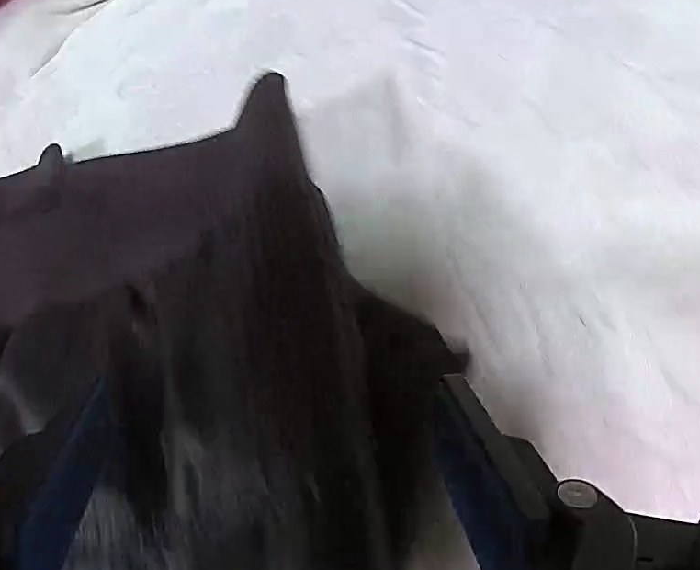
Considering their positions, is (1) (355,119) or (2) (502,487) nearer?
(2) (502,487)

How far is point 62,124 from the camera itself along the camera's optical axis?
1.295 feet

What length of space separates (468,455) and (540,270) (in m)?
0.127

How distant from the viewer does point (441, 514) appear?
0.566 feet

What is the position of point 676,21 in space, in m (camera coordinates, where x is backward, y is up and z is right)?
(-0.238, 0.130, 0.178)

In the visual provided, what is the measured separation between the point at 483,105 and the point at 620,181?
0.253 feet

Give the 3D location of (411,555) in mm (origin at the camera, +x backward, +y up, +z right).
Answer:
(-170, -89, 22)

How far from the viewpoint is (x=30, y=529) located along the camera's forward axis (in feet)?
0.220

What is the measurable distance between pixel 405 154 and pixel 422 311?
0.079 meters

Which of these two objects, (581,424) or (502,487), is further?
(581,424)

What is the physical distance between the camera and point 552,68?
0.251m

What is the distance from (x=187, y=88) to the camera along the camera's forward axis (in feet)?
1.135

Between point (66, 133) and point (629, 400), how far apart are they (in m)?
0.408

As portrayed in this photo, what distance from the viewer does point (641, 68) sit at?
233mm

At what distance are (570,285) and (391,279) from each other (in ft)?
0.234

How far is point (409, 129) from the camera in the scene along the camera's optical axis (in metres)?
0.262

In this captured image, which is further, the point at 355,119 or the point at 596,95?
the point at 355,119

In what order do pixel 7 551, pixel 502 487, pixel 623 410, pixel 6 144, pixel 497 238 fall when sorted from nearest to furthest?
pixel 7 551 < pixel 502 487 < pixel 623 410 < pixel 497 238 < pixel 6 144

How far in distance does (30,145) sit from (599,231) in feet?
1.377

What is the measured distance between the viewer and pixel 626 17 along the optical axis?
249mm

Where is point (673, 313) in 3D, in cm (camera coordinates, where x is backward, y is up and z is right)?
(-18.2, -1.3, 11.9)

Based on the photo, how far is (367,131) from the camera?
27.0cm

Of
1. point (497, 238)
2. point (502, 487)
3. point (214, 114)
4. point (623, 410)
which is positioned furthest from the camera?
point (214, 114)
